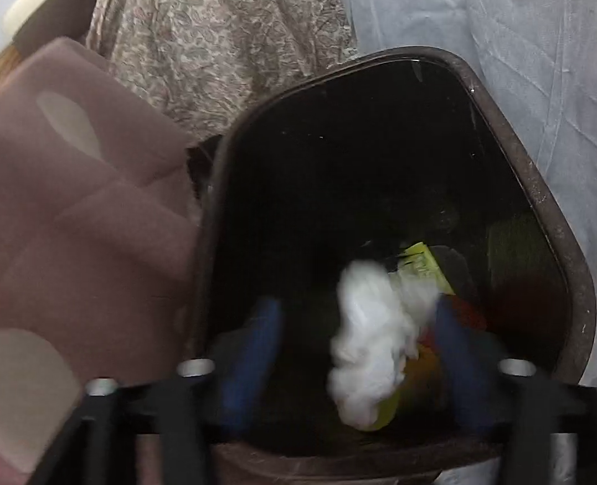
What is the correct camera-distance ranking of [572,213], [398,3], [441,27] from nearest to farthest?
[572,213]
[441,27]
[398,3]

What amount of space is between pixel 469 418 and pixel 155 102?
769 millimetres

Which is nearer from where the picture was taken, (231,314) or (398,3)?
(231,314)

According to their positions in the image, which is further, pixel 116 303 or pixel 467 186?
pixel 467 186

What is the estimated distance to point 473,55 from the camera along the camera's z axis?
0.244 meters

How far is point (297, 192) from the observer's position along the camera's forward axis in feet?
1.173

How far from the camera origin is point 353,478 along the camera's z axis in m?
0.111

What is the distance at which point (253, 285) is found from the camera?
0.260 metres

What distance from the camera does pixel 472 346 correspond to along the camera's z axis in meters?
0.081

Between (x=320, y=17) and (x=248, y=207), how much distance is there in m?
0.560

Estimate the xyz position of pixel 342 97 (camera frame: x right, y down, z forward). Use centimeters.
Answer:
(3.7, -13.2, 28.9)

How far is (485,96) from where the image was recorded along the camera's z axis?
0.179 meters

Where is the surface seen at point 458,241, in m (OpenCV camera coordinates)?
(0.216, 0.001, 0.427)

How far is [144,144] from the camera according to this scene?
10.29 inches

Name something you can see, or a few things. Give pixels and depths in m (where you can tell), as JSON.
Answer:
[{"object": "dark trash bin", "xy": [560, 244], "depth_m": 0.117}, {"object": "crumpled white tissue", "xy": [374, 345]}]

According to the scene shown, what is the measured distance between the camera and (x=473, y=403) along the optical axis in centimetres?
6.7

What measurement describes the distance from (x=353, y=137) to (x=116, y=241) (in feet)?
0.792

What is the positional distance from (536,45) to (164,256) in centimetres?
26.7
